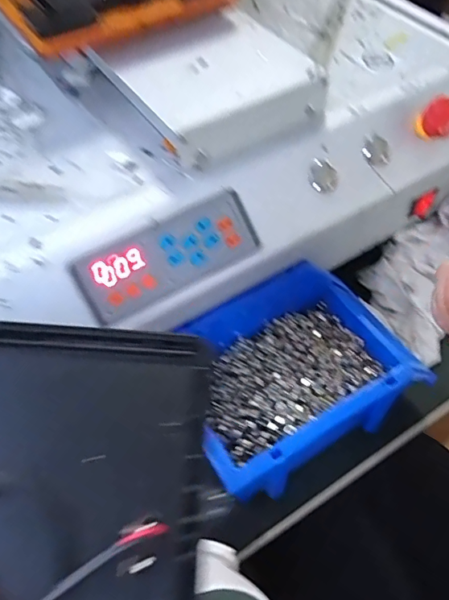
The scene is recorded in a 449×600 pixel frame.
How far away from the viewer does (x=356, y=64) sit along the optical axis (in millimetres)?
392

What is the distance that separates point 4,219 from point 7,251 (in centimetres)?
2.5

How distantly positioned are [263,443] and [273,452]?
4.4 cm

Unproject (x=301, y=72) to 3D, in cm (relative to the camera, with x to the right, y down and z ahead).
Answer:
(5.3, -15.3, 33.3)

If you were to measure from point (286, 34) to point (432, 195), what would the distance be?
0.188 metres

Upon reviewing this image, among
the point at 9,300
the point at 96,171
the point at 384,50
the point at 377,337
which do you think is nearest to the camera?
the point at 9,300

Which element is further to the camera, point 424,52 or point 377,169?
point 424,52

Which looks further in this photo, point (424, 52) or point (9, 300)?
point (424, 52)

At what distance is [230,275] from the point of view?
0.317 m

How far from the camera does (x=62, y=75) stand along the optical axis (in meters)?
0.396

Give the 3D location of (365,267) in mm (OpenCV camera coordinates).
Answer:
(132, -29, 444)

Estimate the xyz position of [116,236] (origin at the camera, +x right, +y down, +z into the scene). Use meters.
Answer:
(-0.064, -0.037, 0.297)

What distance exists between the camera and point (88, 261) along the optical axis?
289mm

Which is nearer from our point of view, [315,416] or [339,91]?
[315,416]

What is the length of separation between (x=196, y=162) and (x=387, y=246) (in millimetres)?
209

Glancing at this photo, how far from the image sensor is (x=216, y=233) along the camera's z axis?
0.311 m

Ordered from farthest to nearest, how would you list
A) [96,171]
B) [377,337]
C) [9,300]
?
[377,337] > [96,171] > [9,300]

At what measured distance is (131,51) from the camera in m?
0.344

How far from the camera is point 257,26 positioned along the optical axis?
14.92 inches

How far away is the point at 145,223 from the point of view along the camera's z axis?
11.85 inches

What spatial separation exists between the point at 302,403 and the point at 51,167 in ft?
0.761

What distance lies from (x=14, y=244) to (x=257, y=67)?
201 mm

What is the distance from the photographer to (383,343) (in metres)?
0.360
